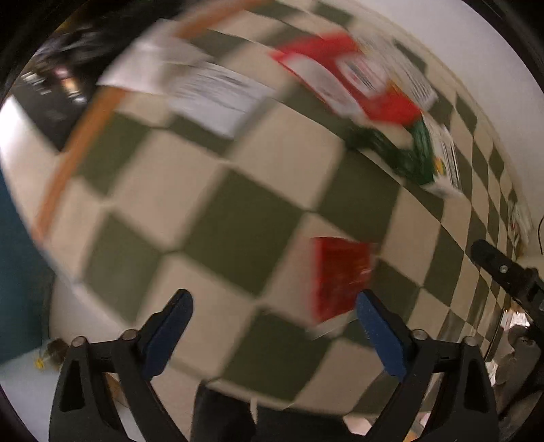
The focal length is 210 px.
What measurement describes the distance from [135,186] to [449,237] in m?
0.363

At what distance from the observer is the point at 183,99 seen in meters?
0.160

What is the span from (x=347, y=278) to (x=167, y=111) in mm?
225

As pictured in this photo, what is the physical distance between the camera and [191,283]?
0.152 meters

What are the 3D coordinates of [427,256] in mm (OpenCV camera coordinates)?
(182, 32, 194)

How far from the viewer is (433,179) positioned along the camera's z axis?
0.188 metres

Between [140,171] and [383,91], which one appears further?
[383,91]

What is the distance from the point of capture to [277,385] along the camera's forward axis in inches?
6.28

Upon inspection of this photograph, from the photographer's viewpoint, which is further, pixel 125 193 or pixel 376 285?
pixel 376 285

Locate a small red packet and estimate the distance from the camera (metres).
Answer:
(340,275), 0.169 metres

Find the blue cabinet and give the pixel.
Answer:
[13, 272]

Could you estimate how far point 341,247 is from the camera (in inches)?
6.73

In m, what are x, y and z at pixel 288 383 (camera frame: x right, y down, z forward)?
(0.016, 0.148, 0.161)

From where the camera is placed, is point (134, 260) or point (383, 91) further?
point (383, 91)

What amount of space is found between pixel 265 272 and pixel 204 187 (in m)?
0.083

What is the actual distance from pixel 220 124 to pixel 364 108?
155 millimetres

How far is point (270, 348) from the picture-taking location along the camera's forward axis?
16.0 cm

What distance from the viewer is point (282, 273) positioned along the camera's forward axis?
0.164 meters

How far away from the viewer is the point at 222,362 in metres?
0.153
